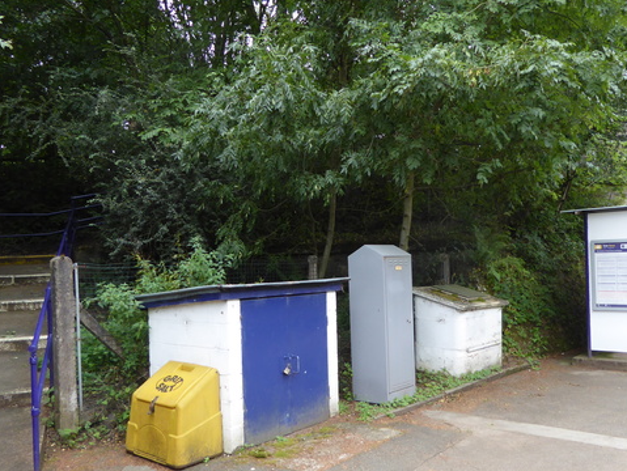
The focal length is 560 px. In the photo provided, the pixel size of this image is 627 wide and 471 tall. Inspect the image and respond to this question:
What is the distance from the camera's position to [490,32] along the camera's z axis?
26.4ft

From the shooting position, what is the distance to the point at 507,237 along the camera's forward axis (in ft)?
35.4

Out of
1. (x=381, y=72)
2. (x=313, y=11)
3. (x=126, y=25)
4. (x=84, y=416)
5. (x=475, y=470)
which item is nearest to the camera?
(x=475, y=470)

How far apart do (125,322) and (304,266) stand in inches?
131

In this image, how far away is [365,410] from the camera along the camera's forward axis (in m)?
6.14

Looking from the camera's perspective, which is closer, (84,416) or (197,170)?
(84,416)

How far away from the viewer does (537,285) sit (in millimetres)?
10823

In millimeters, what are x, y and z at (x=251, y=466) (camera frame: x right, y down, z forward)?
(-525, 1975, 4696)

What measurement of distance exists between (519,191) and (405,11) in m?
3.68

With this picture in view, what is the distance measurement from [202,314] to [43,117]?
7413 mm

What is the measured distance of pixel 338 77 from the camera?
9.19 meters

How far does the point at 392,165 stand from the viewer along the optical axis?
7.66 metres

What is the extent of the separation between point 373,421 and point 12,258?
8134mm

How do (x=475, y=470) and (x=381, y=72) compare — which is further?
(x=381, y=72)

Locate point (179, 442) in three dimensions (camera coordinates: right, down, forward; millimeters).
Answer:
(-1117, 1742, 4652)

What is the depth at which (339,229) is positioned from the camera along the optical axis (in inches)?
451

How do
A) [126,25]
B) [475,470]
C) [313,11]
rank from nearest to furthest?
[475,470], [313,11], [126,25]

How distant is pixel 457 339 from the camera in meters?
7.38

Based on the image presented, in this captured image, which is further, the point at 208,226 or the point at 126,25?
the point at 126,25

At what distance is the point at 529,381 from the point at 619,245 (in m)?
2.75

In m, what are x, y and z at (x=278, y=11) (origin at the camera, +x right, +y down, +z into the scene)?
(-0.62, -4.03, 10.33)

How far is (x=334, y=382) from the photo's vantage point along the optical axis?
6.09m

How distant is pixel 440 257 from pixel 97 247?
6.75 metres
